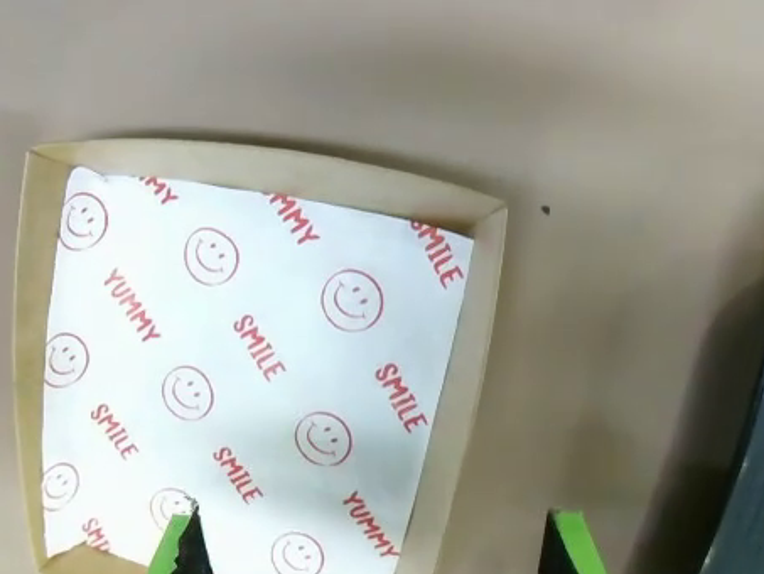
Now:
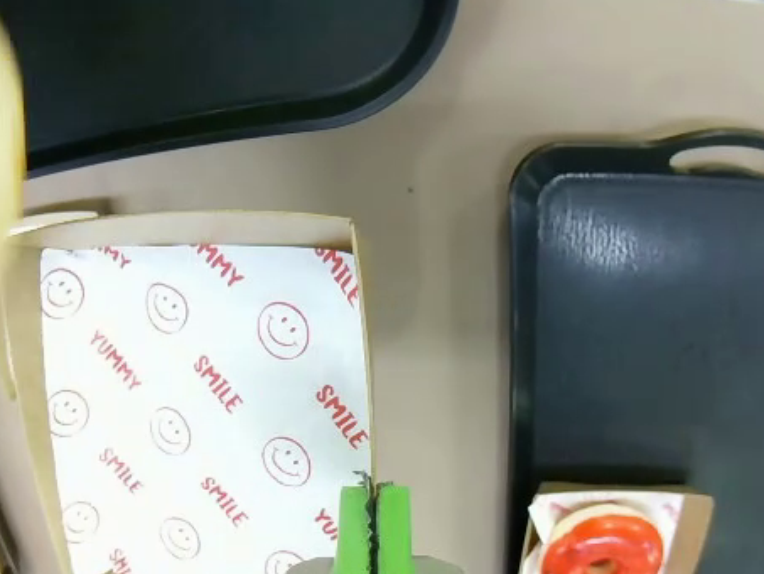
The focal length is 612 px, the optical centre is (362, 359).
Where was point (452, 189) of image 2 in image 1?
[639, 231]
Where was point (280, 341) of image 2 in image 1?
moved
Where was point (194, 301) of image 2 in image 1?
moved
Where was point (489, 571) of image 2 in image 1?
out of view
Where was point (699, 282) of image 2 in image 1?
out of view
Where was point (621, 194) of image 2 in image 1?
out of view
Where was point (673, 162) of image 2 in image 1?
out of view
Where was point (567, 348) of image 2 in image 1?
out of view
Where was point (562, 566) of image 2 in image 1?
out of view
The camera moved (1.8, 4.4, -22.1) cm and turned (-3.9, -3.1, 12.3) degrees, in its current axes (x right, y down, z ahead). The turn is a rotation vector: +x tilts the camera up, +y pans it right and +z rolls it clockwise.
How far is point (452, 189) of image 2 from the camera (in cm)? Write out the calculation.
In image 1: (639, 231)
Lens distortion: too large to triangulate
Depth by eye ≈ 36.7 cm
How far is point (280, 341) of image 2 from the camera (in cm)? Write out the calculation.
In image 1: it moved, so can't triangulate
Depth by eye ≈ 16.7 cm
